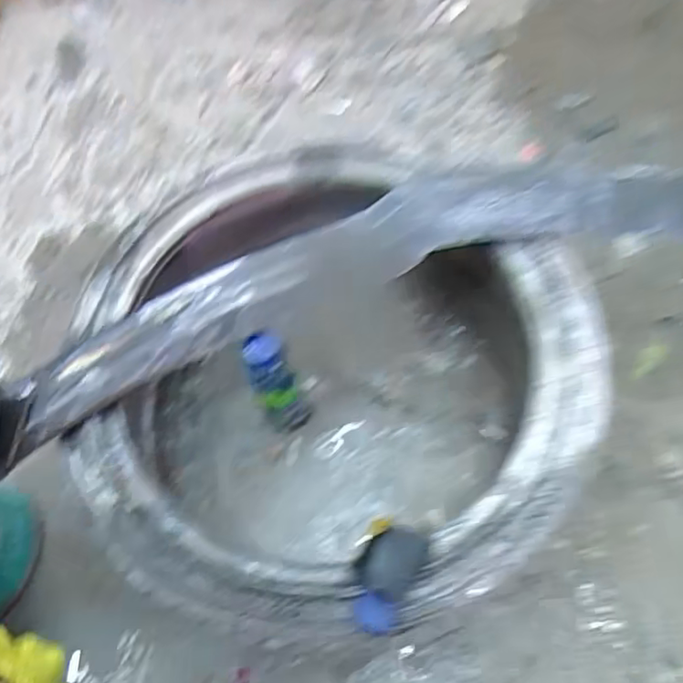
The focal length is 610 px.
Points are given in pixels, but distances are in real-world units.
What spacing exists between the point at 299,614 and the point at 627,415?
0.538 meters

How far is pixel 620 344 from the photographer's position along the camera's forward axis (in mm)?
870

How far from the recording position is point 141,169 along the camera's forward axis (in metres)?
1.118

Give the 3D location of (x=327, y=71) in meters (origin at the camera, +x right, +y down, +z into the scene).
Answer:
(-0.025, -0.484, 1.092)

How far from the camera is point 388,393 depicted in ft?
2.832

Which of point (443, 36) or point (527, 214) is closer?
point (527, 214)

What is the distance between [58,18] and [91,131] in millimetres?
367

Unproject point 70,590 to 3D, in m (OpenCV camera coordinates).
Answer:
(-0.353, 0.324, 0.793)

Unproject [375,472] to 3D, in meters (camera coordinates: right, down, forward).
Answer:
(0.046, 0.175, 0.813)

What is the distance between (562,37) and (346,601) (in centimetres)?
103.9

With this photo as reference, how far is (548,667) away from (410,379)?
0.389 meters

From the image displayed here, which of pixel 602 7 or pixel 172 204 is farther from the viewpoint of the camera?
pixel 602 7

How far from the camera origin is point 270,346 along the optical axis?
67.0 cm

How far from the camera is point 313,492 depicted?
80.8cm

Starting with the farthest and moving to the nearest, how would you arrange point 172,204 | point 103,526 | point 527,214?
1. point 172,204
2. point 527,214
3. point 103,526

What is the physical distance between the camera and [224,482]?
0.824m

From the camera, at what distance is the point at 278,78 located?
1.157 m

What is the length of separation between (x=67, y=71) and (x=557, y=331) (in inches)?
43.98

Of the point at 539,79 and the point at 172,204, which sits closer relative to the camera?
the point at 172,204

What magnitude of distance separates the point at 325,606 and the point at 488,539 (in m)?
0.159

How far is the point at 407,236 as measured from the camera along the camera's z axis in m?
0.690

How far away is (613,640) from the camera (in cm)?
71.6

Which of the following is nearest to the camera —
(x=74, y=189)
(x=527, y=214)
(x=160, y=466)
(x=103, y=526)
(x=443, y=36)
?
(x=103, y=526)
